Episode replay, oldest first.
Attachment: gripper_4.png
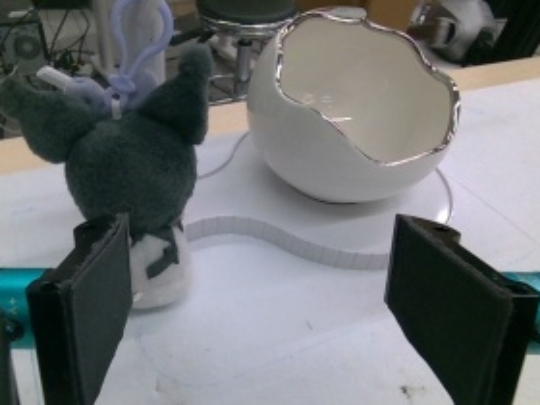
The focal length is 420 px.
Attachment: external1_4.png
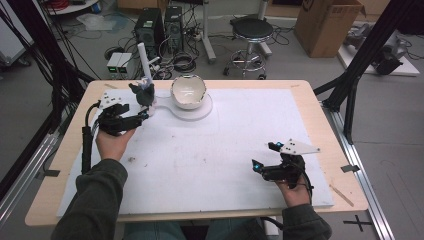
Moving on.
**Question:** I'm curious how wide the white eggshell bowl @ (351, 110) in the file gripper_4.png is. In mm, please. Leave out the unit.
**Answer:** 125

